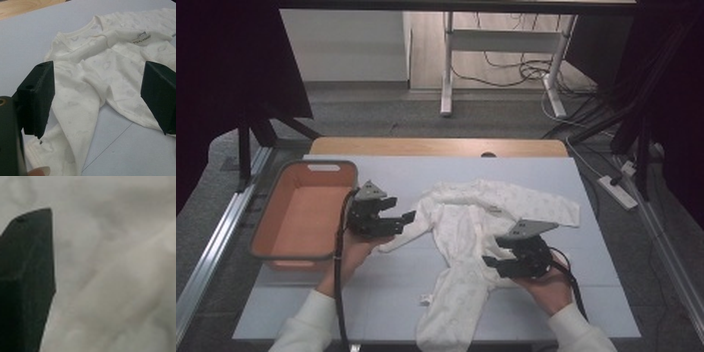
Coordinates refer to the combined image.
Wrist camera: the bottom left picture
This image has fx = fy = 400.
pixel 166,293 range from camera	6 inches
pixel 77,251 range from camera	6 inches
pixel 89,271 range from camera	7 inches
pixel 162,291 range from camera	7 inches
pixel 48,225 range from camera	4 inches
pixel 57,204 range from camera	6 inches
